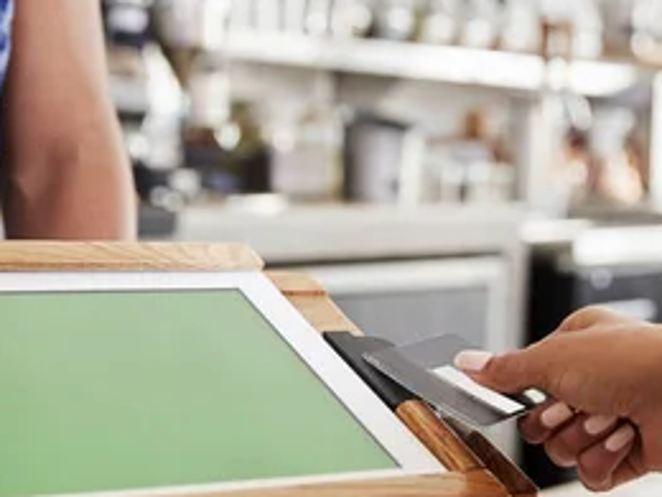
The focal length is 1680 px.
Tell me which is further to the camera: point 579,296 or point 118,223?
point 579,296

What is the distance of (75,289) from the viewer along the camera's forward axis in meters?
0.90

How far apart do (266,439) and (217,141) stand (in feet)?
10.5

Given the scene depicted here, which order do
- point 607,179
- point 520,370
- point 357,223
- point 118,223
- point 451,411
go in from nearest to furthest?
point 451,411 → point 520,370 → point 118,223 → point 357,223 → point 607,179

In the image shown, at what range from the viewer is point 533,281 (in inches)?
161

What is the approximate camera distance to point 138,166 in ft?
11.3

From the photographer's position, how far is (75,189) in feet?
4.75

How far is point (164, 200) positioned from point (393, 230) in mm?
489

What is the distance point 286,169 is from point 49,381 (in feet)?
11.3

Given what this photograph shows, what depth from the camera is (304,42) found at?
4329 millimetres

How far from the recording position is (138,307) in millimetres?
906

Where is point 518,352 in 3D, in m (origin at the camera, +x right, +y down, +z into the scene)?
(0.12, 0.07, 1.07)

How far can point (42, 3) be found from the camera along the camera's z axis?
147cm

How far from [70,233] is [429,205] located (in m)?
3.11

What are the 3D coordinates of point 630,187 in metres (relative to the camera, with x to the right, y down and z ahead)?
(0.98, -0.20, 5.53)

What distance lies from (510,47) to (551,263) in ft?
3.56

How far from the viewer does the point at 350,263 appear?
347 centimetres

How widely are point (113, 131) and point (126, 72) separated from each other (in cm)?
213

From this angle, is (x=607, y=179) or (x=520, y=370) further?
(x=607, y=179)

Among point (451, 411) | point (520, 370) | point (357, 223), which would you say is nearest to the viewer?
point (451, 411)

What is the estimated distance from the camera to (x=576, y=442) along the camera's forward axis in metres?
1.10

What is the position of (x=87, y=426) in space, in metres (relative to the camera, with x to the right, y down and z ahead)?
(-0.11, 0.08, 0.79)

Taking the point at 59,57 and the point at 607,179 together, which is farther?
the point at 607,179
